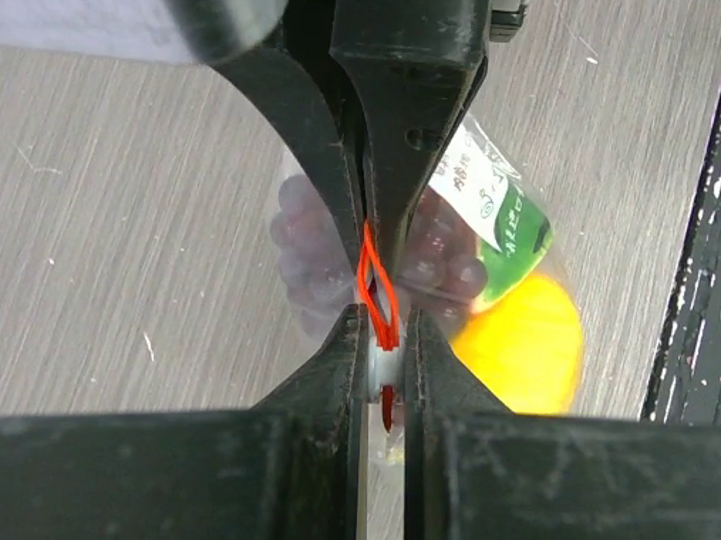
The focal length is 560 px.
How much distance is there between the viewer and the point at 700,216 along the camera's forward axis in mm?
388

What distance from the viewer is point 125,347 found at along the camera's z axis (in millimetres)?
468

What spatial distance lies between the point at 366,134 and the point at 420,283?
0.111m

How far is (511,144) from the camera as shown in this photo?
0.424 metres

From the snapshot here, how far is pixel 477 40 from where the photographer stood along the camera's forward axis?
0.084 meters

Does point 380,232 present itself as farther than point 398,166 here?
Yes

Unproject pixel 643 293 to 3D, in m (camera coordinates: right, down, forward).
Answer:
(0.203, 0.017, 0.389)

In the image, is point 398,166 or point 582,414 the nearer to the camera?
point 398,166

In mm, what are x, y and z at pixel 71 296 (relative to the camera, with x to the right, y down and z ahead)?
(-245, 22, 486)

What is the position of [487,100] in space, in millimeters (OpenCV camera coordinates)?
(100, -135, 433)

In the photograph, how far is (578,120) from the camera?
0.416 m

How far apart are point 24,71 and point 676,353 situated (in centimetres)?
60.9

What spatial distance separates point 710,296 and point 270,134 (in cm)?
35.9

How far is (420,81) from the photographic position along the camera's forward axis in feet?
0.322

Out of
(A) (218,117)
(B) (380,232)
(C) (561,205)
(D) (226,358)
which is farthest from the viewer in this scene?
(A) (218,117)

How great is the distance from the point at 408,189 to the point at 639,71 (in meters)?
0.363

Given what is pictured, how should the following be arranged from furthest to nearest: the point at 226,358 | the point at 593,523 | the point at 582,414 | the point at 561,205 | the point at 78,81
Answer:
the point at 78,81, the point at 226,358, the point at 561,205, the point at 582,414, the point at 593,523

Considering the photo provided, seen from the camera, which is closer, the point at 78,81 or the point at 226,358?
the point at 226,358

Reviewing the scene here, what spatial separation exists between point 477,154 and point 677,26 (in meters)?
0.295

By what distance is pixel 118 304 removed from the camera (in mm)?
476

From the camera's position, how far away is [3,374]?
1.605 feet

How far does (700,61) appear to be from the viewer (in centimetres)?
40.3
